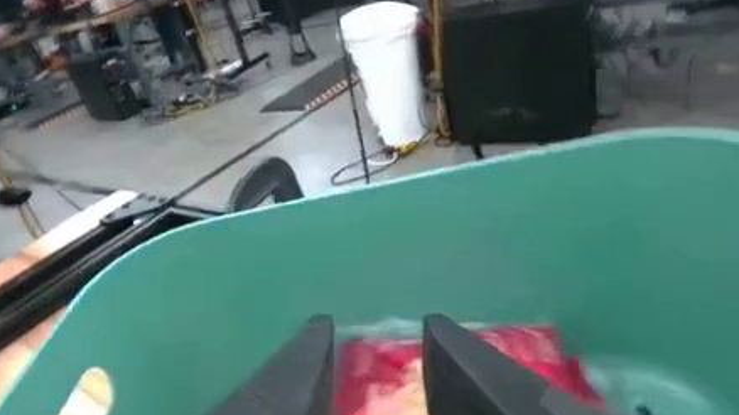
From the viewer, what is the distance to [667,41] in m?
2.61

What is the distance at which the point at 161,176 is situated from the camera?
2981 millimetres

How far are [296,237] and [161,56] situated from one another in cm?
460.4

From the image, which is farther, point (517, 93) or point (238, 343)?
point (517, 93)

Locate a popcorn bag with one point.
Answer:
(522, 355)

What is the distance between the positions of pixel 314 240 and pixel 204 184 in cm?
263.0

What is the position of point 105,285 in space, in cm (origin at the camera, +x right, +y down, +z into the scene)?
(-11.7, 3.5, 23.1)

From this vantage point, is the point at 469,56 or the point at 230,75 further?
the point at 230,75

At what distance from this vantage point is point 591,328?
0.840 ft

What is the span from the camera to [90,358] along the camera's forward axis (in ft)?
0.69

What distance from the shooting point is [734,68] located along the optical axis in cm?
249.6

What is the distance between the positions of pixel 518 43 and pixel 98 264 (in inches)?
75.03

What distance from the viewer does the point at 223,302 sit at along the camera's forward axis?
0.854ft

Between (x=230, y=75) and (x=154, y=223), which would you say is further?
(x=230, y=75)

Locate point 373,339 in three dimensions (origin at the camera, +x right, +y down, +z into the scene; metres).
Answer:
(0.002, 0.063, 0.258)

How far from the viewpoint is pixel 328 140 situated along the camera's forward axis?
2927 millimetres

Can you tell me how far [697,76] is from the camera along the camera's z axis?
250.7 cm

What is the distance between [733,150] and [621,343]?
9.8 centimetres
